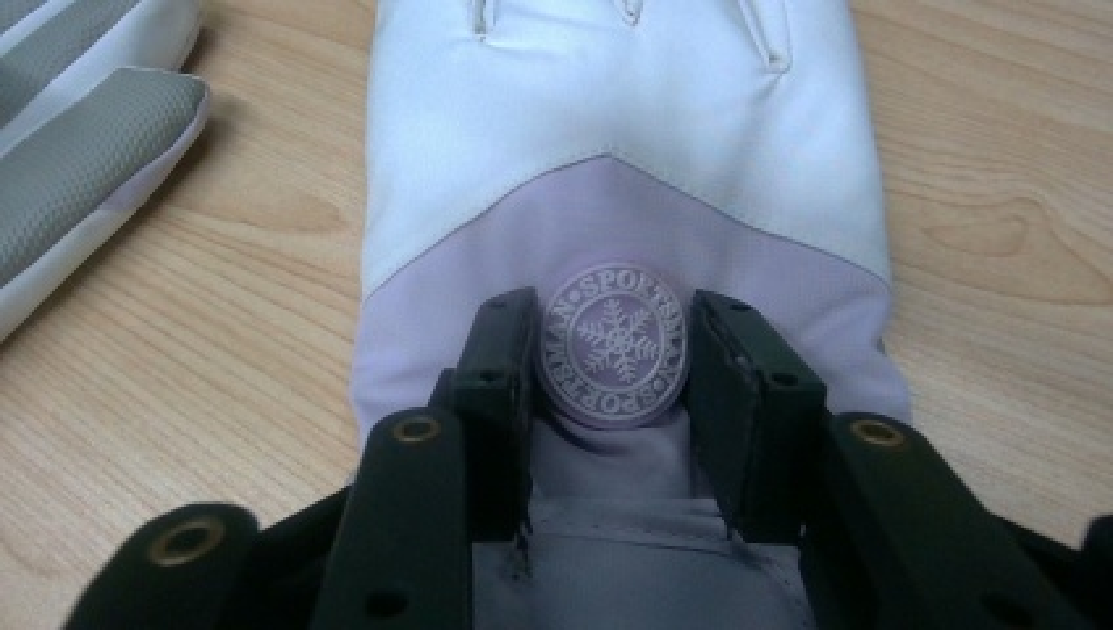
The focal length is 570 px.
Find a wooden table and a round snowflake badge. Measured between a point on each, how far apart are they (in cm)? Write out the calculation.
Wooden table: at (224, 326), depth ~ 13.6 cm
Round snowflake badge: at (618, 345), depth ~ 8.5 cm
Offset in the image plane ~ 8.9 cm
Depth offset = 13.6 - 8.5 = 5.1 cm
Straight-line distance = sqrt(offset in the image plane**2 + depth offset**2) = sqrt(8.9**2 + 5.1**2) = 10.3 cm
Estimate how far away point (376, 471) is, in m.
0.061
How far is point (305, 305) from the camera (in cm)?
13.6
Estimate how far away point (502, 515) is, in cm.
7.1
